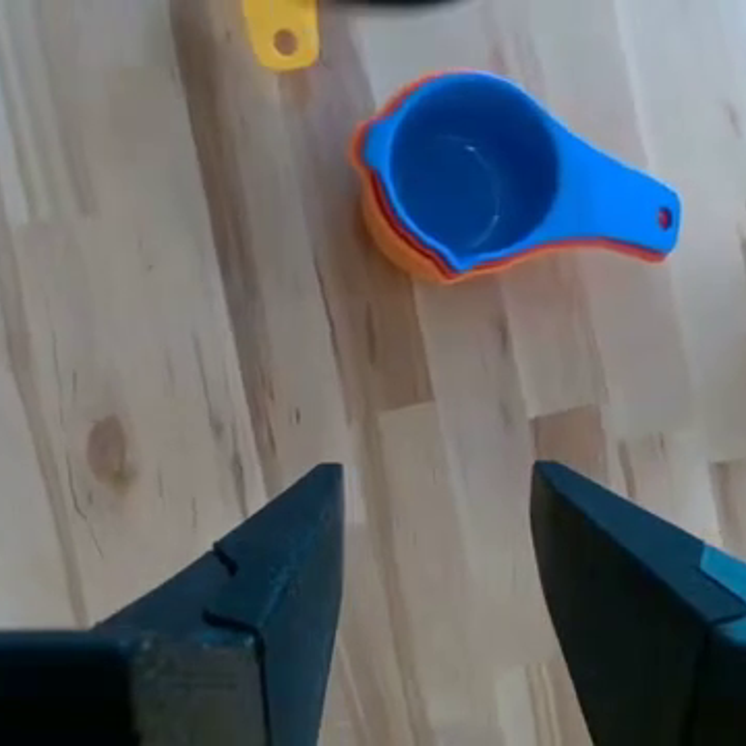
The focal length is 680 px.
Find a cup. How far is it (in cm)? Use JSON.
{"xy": [496, 189], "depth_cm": 31.0}
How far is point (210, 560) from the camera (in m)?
0.07
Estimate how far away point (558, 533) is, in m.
0.09
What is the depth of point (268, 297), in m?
0.32
